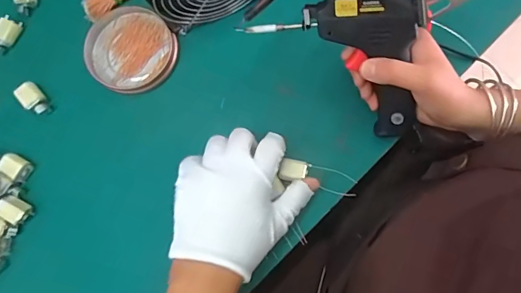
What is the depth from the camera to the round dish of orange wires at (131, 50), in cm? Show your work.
Opposite edges: (83, 50), (179, 50)
Physical size parallel to the image plane ≈ 10.0 cm
Apparent size = 179 − 83 = 96 px
Focal length ≈ 420 px
Depth = focal length × physical size ÷ apparent size = 420 × 10.0 ÷ 96 = 43.8 cm
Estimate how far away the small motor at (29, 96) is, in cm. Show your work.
Opposite edges: (21, 84), (43, 113)
Physical size parallel to the image plane ≈ 3.7 cm
Apparent size = √((43 − 21)² + (113 − 84)²) = 36 px
Depth = focal length × physical size ÷ apparent size = 420 × 3.7 ÷ 36 = 43.2 cm
